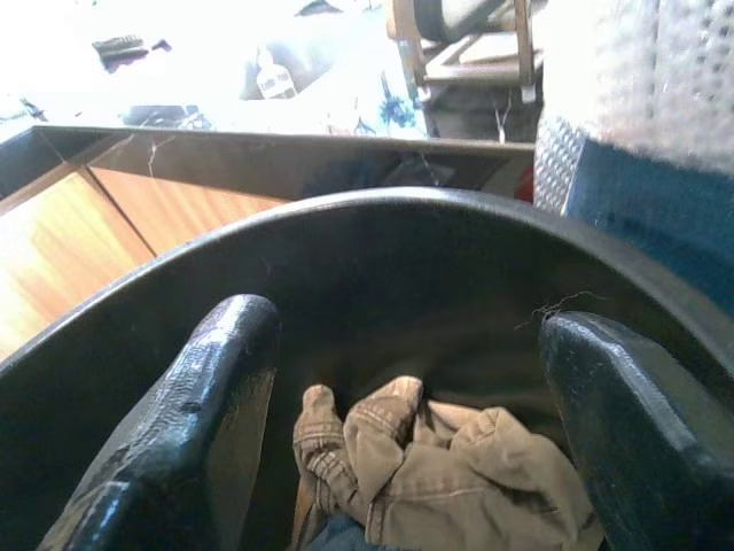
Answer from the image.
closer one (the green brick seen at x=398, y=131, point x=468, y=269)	Not found
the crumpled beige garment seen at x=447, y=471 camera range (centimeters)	25.3
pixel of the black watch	Black watch not visible
